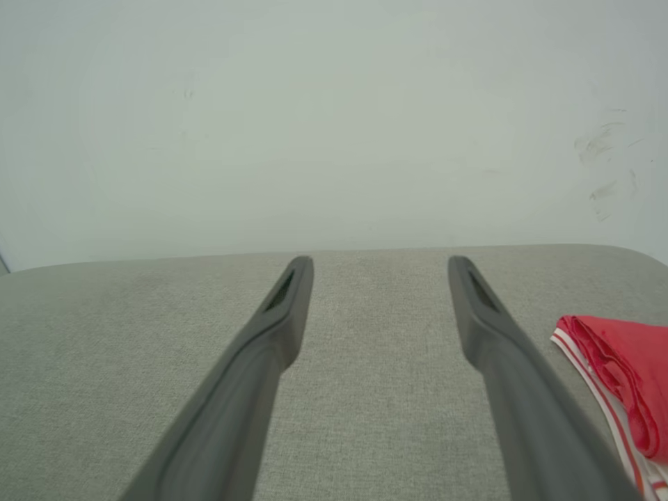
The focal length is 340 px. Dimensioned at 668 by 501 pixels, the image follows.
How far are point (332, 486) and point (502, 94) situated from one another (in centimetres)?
59.9

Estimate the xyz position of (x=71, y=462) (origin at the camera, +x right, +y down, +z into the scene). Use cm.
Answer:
(-18.6, 15.0, 25.4)

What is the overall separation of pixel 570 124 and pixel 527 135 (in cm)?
7.4

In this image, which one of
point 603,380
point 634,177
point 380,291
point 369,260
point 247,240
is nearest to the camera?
point 603,380

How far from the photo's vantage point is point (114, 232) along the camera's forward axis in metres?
0.834

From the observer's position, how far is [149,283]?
1.638 feet

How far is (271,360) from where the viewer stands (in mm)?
78

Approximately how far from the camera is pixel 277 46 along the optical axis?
590 millimetres

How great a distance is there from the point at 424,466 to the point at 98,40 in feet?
2.770

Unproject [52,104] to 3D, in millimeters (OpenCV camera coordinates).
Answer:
(-569, -296, 731)

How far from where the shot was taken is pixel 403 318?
33.4 cm

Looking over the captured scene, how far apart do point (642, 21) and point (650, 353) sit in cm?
55.4

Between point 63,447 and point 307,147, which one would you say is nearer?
point 63,447

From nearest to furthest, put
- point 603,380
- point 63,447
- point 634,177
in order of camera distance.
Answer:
1. point 603,380
2. point 63,447
3. point 634,177

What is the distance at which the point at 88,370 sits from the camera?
1.102ft

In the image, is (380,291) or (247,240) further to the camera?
(247,240)

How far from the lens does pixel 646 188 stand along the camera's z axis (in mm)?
546

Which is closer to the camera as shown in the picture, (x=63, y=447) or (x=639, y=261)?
(x=63, y=447)

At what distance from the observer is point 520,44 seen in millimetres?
506

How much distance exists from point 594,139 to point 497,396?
66.3cm

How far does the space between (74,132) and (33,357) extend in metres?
0.565

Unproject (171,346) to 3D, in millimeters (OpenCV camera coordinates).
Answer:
(-157, 93, 351)

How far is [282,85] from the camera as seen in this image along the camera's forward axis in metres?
0.615
